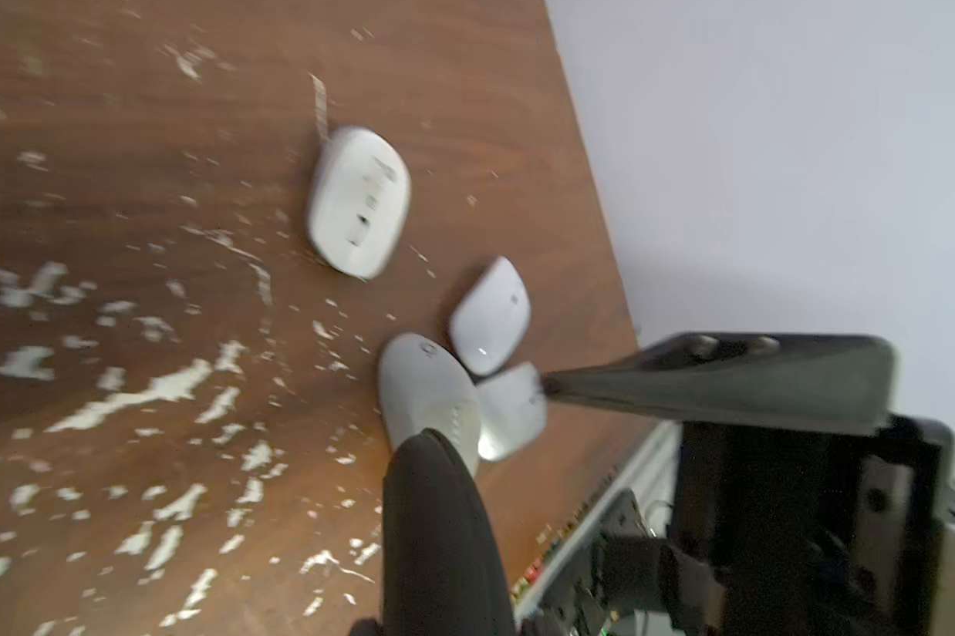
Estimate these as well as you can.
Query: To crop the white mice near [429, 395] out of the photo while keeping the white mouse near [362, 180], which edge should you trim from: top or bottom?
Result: Bottom.
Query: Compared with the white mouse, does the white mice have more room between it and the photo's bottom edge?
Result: No.
